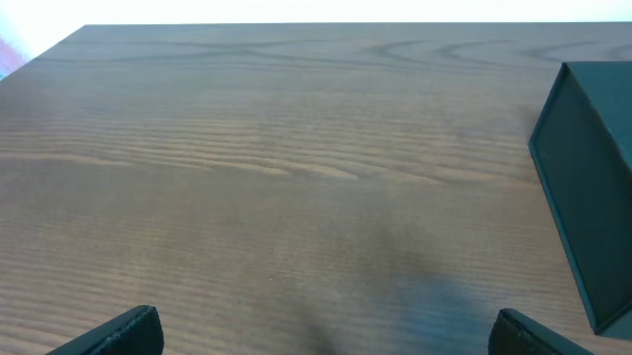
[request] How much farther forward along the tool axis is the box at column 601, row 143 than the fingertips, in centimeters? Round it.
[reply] 15 centimeters.
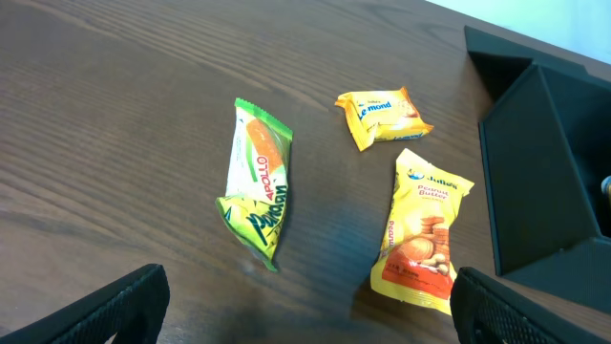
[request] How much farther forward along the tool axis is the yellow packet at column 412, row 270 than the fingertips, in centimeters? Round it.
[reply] 8 centimeters.
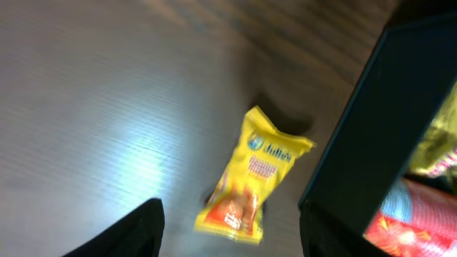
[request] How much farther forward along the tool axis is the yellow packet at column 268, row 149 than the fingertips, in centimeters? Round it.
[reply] 9 centimeters.
